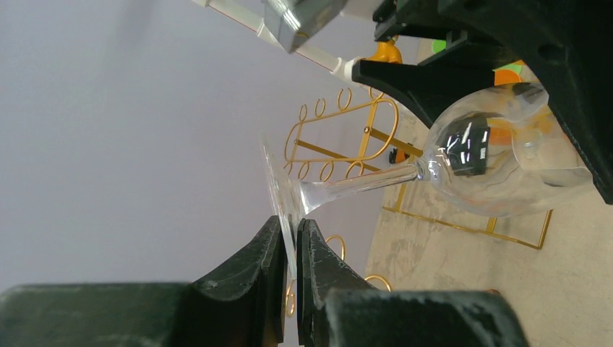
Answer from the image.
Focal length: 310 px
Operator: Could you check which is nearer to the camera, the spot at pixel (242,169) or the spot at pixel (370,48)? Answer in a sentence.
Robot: Between the spot at pixel (242,169) and the spot at pixel (370,48), the lens is nearest to the spot at pixel (242,169).
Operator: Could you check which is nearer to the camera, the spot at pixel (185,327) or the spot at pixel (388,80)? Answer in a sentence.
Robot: Between the spot at pixel (185,327) and the spot at pixel (388,80), the lens is nearest to the spot at pixel (185,327).
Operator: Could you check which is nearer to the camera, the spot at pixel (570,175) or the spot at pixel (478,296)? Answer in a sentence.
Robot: Between the spot at pixel (570,175) and the spot at pixel (478,296), the lens is nearest to the spot at pixel (478,296).
